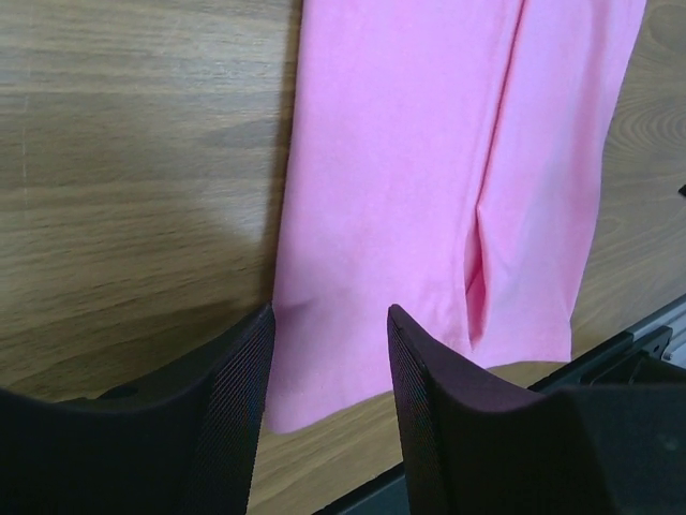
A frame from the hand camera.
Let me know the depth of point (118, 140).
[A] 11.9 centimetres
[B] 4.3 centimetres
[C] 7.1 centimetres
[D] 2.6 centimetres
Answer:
[A]
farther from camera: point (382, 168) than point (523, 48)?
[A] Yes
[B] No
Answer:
[B]
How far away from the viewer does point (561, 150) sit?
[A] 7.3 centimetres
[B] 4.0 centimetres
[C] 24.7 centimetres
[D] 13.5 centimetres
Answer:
[C]
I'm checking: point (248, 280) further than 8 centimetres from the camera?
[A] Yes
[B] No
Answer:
[A]
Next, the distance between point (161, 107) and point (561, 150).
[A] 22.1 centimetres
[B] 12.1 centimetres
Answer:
[A]
